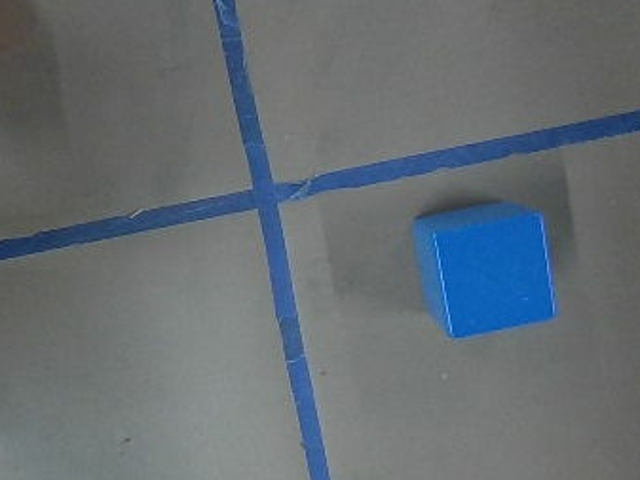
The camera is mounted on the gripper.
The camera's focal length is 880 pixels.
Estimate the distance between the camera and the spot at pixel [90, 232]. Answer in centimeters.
42.6 cm
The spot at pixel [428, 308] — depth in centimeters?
44.4 cm
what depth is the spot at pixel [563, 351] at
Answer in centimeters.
45.3 cm
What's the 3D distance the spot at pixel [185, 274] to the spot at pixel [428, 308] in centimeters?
12.2 cm
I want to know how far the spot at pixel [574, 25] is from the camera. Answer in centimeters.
43.0 cm
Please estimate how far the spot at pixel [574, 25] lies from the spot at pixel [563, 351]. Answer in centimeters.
15.9 cm
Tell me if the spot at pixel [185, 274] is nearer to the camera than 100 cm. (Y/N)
Y
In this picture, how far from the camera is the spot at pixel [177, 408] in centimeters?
44.3 cm
